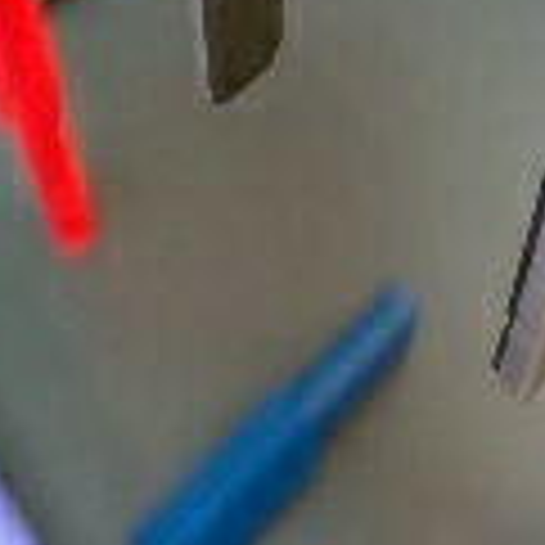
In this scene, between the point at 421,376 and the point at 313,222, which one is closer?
the point at 421,376

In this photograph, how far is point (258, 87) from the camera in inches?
11.54

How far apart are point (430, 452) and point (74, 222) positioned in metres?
0.135

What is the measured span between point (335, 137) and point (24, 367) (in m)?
0.129

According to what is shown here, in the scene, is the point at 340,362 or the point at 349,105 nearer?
the point at 340,362

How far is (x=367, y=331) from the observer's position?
0.213 meters

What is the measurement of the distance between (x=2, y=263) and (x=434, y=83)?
0.174 meters

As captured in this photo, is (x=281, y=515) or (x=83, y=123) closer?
(x=281, y=515)

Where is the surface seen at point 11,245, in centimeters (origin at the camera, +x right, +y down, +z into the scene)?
(-9.4, -0.7, 26.2)

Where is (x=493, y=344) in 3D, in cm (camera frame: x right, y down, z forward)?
(7.3, 1.8, 22.7)

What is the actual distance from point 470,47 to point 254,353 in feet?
0.468

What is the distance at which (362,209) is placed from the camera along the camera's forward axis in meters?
0.258

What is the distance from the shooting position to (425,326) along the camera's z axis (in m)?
0.232

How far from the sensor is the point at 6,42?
203 mm

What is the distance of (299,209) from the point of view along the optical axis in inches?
10.25

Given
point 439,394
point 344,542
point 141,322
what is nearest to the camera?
point 344,542

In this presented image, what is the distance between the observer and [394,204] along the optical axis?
25.8 centimetres

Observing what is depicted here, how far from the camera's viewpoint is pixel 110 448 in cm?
22.0

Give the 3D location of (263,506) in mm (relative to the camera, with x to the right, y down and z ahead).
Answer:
(-2, 49, 195)

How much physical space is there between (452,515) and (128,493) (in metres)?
0.097

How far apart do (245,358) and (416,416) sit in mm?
57

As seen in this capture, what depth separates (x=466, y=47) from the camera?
0.973 ft

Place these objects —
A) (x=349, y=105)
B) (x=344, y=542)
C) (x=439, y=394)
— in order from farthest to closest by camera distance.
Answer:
(x=349, y=105), (x=439, y=394), (x=344, y=542)
